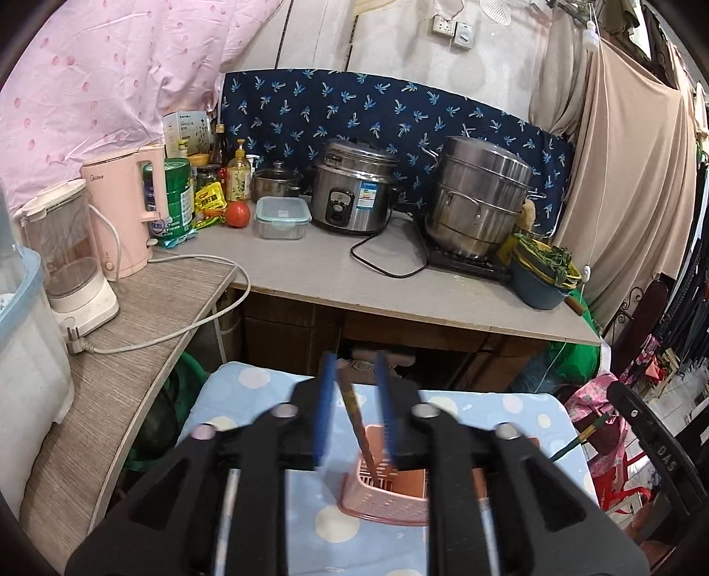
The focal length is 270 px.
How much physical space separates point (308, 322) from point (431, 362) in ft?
1.91

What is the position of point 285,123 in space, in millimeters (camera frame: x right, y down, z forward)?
(-262, -617, 868)

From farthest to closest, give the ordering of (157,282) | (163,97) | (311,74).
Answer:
(311,74)
(163,97)
(157,282)

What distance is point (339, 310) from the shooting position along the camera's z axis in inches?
28.11

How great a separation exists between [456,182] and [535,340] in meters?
0.57

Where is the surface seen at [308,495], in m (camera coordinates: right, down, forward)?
(-0.056, 0.251, 0.255)

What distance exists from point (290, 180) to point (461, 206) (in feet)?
1.84

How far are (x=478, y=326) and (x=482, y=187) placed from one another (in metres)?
0.35

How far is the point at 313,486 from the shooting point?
0.876 ft

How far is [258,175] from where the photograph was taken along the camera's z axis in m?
0.85

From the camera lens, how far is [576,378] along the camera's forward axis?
0.75 metres

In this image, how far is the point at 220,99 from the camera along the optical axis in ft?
2.57

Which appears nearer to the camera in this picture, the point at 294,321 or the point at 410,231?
the point at 294,321

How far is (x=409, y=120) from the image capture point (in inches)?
32.62

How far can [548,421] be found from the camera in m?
0.38

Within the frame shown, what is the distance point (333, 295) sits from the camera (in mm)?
543

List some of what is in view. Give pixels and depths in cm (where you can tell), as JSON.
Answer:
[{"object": "counter", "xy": [399, 284], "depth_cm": 62.8}, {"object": "pink slotted utensil basket", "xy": [383, 499], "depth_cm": 17.9}, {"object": "kettle", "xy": [129, 213], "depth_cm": 36.9}, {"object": "blue spotted tablecloth", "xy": [248, 390], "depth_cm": 36.8}, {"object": "brown chopstick", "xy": [357, 421]}, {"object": "rice cooker", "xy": [350, 195], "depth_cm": 71.2}]

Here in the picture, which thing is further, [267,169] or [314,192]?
[267,169]
